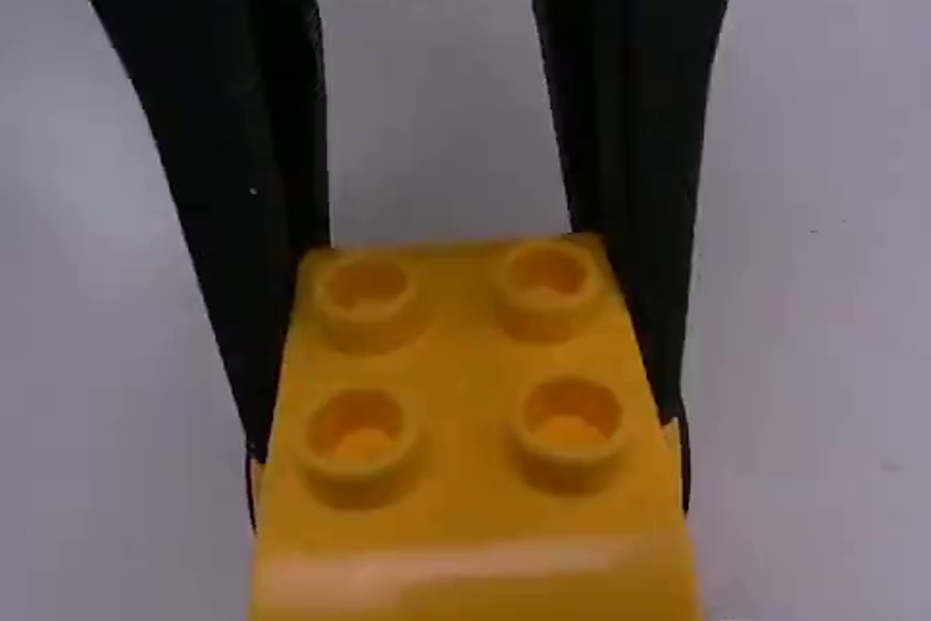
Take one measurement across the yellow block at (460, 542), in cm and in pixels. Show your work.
Actual size ≈ 3.7 cm
Edges: (256, 550), (684, 535)
Size in pixels = √((684 - 256)² + (550 - 535)²) = 428 px
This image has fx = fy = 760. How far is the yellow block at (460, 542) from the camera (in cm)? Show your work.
Depth = focal length × actual size / size in pixels = 760 × 3.7 / 428 = 6.6 cm
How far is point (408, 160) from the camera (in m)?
0.20
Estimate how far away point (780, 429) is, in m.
0.14
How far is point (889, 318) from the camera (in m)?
0.16
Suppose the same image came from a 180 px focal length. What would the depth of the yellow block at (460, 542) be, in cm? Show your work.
Depth = focal length × actual size / size in pixels = 180 × 3.7 / 428 = 1.6 cm
